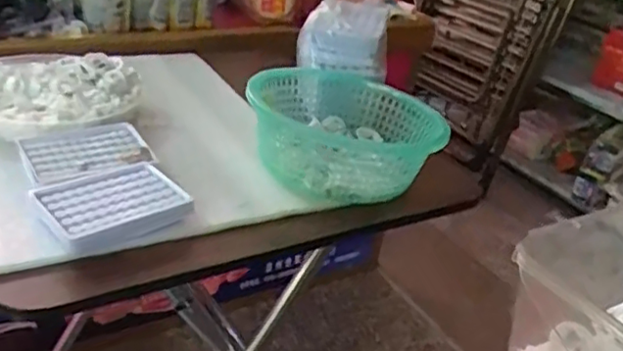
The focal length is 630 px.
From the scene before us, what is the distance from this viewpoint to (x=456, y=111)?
8.071 feet

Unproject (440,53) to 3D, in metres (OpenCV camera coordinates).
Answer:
(0.474, -0.449, 2.318)

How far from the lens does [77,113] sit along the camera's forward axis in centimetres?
76.1

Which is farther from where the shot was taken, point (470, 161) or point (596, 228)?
point (470, 161)

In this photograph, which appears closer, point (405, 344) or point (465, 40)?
point (405, 344)

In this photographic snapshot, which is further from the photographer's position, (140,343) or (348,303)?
(348,303)

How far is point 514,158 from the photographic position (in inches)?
92.52

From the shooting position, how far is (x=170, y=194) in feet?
2.112

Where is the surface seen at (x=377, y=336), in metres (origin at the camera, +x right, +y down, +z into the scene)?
(0.167, 0.407, 1.591)

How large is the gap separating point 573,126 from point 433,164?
0.667m

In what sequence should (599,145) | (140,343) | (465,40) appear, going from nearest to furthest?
(140,343) < (599,145) < (465,40)

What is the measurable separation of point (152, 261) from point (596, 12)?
6.691 feet

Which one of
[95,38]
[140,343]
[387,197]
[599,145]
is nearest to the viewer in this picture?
[387,197]

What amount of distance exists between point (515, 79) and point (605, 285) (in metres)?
1.612

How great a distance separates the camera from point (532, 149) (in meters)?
2.356

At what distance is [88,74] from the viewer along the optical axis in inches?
33.58

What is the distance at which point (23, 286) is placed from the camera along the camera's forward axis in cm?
56.1

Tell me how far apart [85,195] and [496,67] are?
5.666ft

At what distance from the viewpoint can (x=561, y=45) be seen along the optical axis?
2.080 meters

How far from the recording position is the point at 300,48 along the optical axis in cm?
92.6

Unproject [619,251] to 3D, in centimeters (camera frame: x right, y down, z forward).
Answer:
(26.1, 6.4, 53.3)

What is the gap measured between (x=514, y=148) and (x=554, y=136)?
6.17 inches

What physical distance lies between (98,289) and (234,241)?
146 mm
